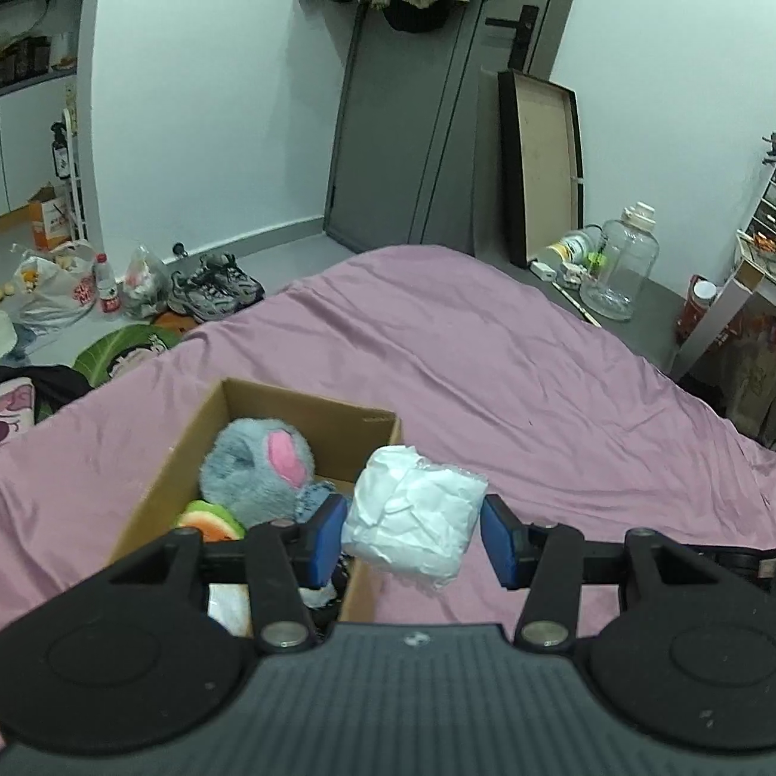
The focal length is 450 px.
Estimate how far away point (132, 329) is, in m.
1.074
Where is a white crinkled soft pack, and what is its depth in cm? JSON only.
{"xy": [414, 510], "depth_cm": 13.4}
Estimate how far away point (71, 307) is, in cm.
102.3
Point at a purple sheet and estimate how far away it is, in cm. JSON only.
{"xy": [501, 386], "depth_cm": 51.0}
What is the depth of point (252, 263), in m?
1.448
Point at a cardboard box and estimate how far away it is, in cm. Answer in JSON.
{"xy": [341, 432], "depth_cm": 34.2}
